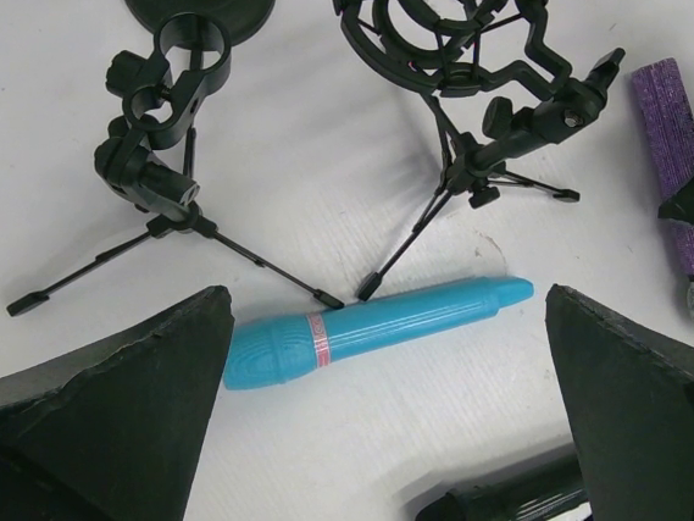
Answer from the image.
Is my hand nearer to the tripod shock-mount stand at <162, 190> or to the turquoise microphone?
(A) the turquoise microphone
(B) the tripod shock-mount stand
(B) the tripod shock-mount stand

